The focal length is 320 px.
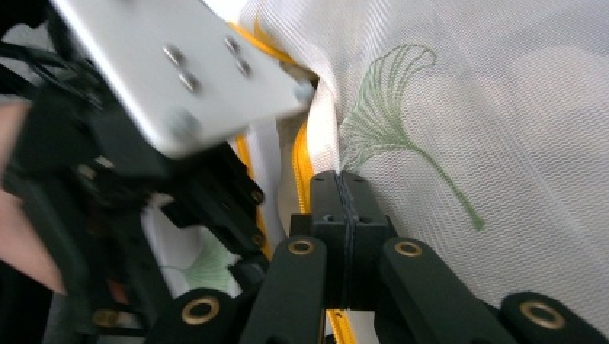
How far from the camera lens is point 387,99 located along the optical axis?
0.169 meters

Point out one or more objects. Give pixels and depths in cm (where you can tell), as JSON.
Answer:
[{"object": "mesh fabric", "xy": [461, 108]}, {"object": "zipper", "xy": [304, 163], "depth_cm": 16.2}]

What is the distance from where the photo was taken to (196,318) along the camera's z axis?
0.056 meters

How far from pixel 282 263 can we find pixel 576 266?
0.126 m

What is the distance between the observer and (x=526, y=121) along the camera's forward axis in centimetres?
15.8

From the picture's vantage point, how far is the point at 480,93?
0.549ft

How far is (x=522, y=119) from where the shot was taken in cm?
15.9

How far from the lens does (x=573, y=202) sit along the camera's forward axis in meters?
0.135

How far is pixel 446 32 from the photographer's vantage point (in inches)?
7.00

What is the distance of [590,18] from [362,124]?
0.427 ft

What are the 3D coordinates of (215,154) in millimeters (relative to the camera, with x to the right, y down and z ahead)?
(-44, -9, 156)

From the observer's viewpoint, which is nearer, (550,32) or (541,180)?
(541,180)

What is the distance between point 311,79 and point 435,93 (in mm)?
67

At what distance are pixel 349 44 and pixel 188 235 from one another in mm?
158

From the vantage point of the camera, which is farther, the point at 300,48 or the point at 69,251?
the point at 300,48

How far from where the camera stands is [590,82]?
149 millimetres

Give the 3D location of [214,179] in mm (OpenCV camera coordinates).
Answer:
(-42, 3, 147)

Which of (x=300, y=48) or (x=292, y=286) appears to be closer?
(x=292, y=286)
